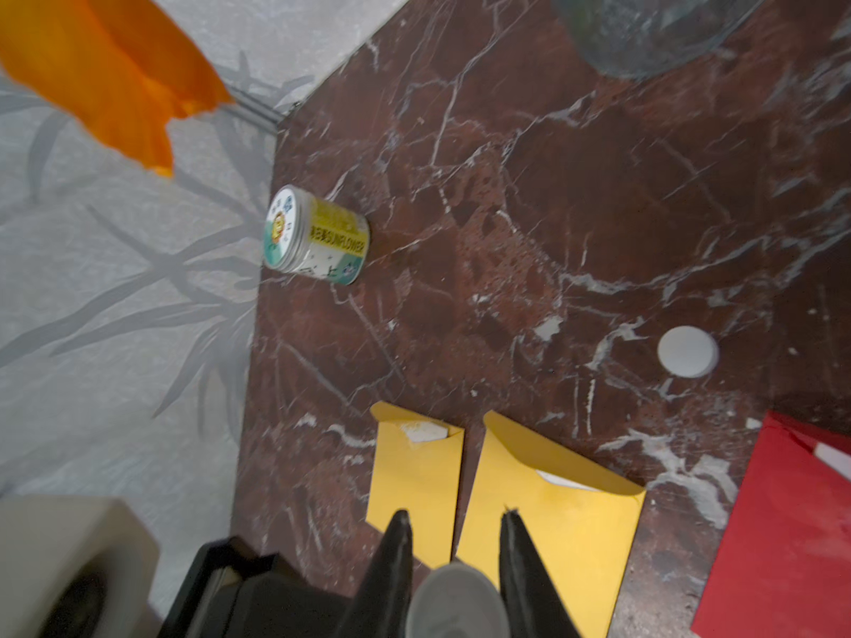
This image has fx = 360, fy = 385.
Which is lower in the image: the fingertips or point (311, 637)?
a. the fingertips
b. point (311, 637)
b

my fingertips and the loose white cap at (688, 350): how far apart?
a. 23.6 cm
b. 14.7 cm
b

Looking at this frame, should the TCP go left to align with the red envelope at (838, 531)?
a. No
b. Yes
a

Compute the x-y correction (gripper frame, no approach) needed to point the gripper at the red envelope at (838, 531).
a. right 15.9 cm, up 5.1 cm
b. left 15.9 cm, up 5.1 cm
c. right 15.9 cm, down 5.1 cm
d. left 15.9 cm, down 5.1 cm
c

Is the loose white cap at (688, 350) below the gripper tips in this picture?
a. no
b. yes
a

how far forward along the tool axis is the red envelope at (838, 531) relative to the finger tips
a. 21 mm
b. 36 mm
b

